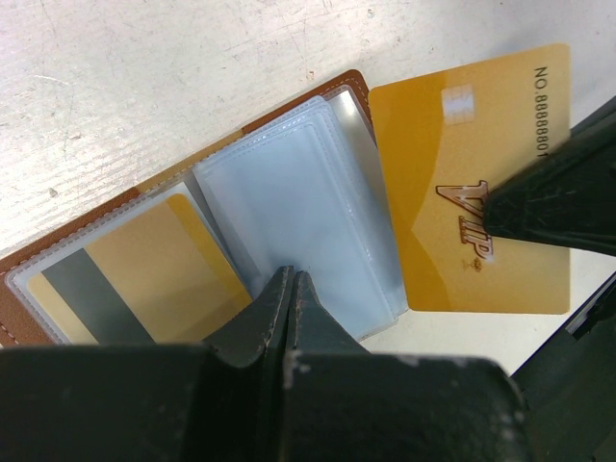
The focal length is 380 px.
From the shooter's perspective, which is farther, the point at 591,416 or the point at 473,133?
the point at 591,416

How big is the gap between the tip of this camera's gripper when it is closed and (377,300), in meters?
0.039

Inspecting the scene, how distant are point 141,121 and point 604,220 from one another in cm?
14.7

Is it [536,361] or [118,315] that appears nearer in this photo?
[118,315]

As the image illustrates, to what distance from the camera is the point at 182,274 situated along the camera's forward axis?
0.423 feet

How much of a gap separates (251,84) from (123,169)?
2.29 inches

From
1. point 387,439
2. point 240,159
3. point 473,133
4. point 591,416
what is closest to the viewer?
point 387,439

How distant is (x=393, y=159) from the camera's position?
4.90 inches

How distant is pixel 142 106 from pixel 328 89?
0.243 feet

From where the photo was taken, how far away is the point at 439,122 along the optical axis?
113mm

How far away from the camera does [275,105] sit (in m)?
0.152

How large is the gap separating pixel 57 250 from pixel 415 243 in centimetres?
11.5

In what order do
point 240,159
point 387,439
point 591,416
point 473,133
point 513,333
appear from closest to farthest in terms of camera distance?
point 387,439, point 473,133, point 240,159, point 513,333, point 591,416

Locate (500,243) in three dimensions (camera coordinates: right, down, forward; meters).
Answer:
(0.063, 0.003, 0.122)

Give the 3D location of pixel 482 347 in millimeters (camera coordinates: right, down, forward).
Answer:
(97, 62, 206)

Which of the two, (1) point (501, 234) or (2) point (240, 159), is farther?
(2) point (240, 159)

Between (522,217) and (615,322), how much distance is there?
22.0 cm

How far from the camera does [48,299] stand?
0.111m

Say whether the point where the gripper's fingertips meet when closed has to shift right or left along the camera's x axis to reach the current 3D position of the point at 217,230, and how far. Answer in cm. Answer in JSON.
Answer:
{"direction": "left", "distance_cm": 2.8}

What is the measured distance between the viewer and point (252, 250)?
14.4cm

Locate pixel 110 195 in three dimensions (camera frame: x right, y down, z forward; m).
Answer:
(-0.068, -0.014, 0.130)

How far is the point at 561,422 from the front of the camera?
0.779 ft

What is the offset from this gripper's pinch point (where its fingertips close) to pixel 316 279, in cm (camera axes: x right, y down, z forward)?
(0.9, 0.1, 0.4)

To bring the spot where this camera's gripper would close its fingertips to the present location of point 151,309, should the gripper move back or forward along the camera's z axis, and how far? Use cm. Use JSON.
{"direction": "back", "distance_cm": 2.5}

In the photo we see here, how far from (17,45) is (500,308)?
7.12 inches

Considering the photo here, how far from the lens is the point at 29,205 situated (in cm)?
12.1

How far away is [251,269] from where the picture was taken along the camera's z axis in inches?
5.71
